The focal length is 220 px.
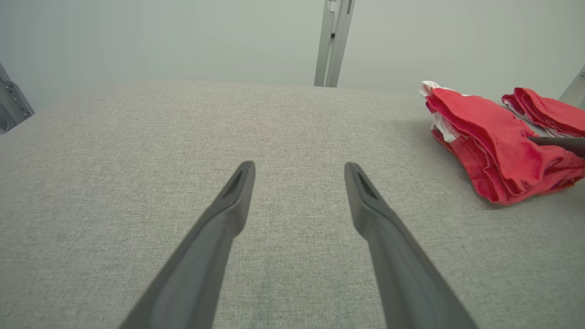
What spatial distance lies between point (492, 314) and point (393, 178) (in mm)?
131

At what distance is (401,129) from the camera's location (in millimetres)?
314

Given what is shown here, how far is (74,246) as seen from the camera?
161mm

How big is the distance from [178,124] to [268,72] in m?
0.505

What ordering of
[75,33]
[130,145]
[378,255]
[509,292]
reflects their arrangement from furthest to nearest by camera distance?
[75,33]
[130,145]
[509,292]
[378,255]

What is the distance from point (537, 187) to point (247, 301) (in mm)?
291

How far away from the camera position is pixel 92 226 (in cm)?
17.3

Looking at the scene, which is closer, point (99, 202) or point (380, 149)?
point (99, 202)

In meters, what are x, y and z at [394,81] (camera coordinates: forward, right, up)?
(0.765, 0.353, 0.260)

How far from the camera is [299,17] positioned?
63.1 centimetres

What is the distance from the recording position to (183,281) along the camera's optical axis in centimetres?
5.5

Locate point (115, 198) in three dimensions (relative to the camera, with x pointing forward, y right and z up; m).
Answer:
(0.194, -0.157, -0.038)

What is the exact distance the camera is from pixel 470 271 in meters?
0.173

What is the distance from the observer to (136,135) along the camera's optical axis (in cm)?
26.4

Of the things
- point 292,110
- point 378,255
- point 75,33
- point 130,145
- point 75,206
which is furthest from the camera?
point 75,33

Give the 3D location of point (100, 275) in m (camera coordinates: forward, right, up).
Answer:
(0.149, -0.134, -0.083)

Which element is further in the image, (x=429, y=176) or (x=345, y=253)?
(x=429, y=176)

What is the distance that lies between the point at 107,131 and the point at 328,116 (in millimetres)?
289

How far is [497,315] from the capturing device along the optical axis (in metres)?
0.153

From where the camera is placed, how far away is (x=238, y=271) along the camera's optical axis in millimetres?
160

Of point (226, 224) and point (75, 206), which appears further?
point (75, 206)

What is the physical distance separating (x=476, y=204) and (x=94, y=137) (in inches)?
16.94

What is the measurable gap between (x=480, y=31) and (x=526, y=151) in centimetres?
68.9
